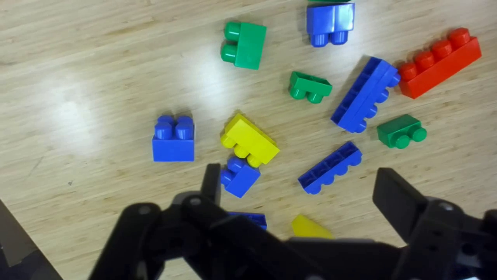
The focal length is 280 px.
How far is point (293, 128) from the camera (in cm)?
52.7
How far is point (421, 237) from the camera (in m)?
0.090
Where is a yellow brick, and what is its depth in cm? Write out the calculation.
Pixel: (250, 140)
Opposite edges: (226, 123), (269, 162)
Size in the image = sqrt((269 - 226)**2 + (162 - 123)**2) = 58 px
True size ~ 10.3 cm
Depth = focal length * true size / size in the image = 280 * 10.3 / 58 = 49.7 cm
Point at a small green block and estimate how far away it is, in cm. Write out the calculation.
Pixel: (310, 86)
Opposite edges: (289, 83), (329, 94)
Size in the image = sqrt((329 - 289)**2 + (94 - 83)**2) = 41 px
True size ~ 6.8 cm
Depth = focal length * true size / size in the image = 280 * 6.8 / 41 = 46.4 cm
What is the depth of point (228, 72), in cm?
46.5
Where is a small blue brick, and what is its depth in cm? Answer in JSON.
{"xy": [240, 179], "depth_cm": 52.1}
